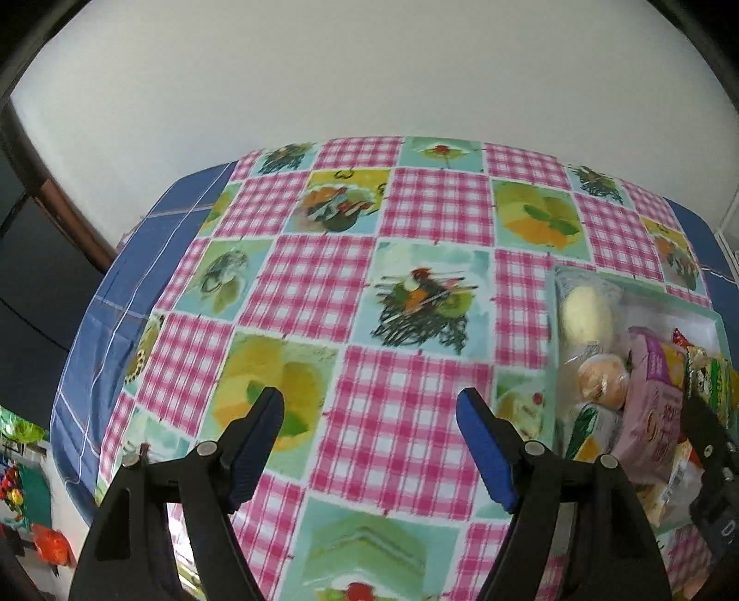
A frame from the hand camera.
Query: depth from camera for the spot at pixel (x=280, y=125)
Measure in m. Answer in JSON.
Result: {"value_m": 0.394}
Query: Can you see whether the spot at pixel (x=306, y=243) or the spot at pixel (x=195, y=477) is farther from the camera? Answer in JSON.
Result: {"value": "spot at pixel (x=306, y=243)"}
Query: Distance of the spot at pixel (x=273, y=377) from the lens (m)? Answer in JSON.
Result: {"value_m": 0.236}
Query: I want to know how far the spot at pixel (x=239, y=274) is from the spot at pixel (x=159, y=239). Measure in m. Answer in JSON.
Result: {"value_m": 0.273}
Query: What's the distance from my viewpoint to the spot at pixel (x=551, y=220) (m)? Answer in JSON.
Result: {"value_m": 0.262}
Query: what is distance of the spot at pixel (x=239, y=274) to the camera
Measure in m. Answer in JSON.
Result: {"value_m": 0.308}
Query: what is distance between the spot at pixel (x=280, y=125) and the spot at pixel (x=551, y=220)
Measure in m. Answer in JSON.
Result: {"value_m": 0.445}
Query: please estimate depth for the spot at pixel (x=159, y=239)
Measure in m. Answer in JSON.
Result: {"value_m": 0.407}
